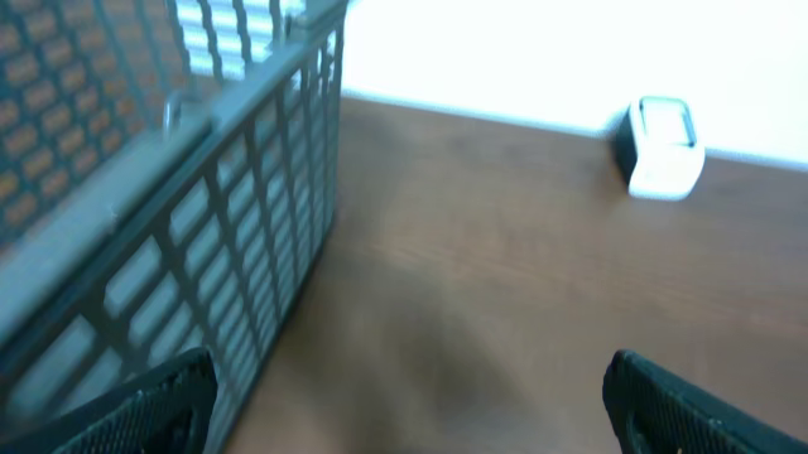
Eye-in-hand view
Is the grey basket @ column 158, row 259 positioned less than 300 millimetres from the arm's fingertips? yes
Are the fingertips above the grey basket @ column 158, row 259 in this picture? no
